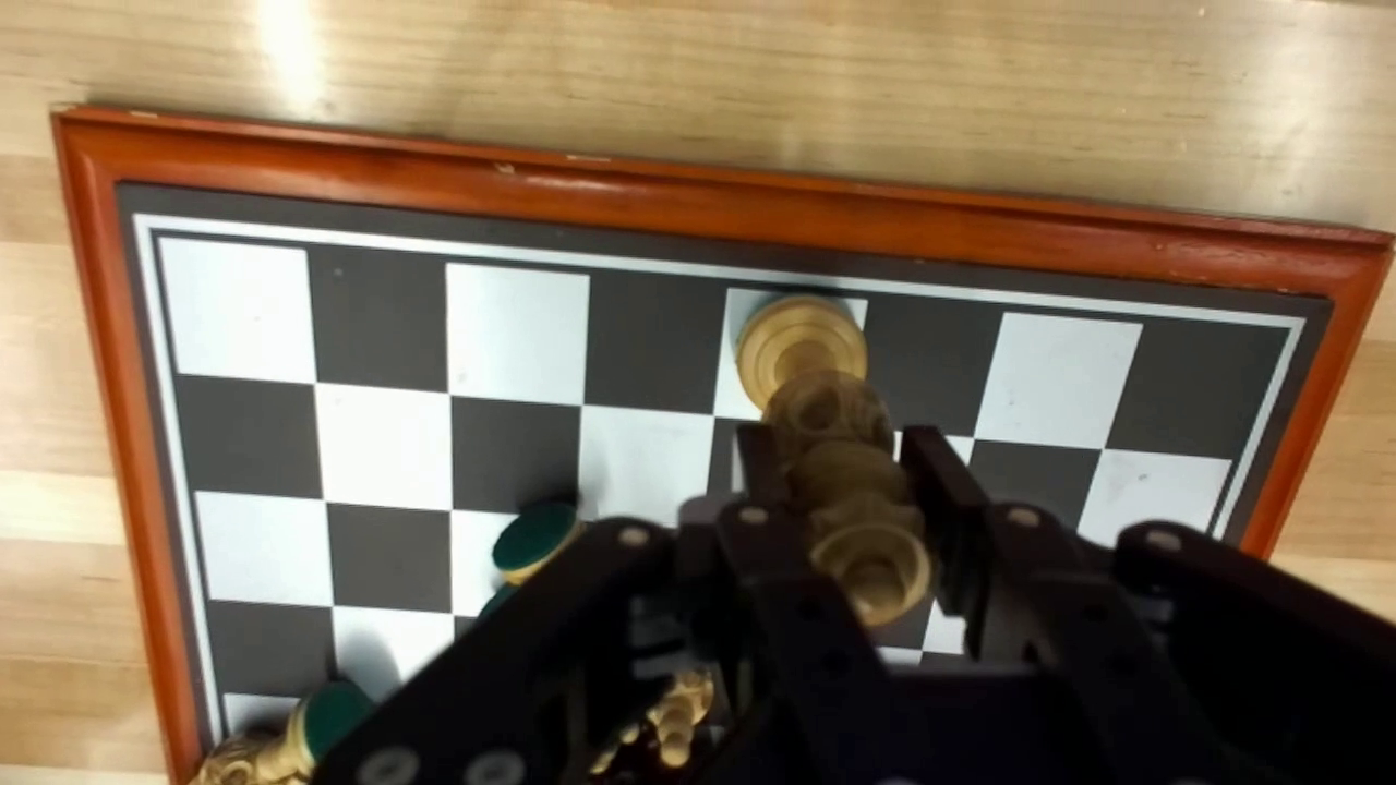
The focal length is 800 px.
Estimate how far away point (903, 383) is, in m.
0.237
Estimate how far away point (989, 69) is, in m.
0.223
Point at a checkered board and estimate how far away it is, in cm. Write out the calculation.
Pixel: (429, 369)
Edges: (165, 464), (1272, 294)
Span in pixels = √((1272 - 165)² + (464 - 294)²) = 1120 px
True span ≈ 33.3 cm
Depth = focal length × true span / span in pixels = 800 × 33.3 / 1120 = 23.8 cm
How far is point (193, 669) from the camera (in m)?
0.278
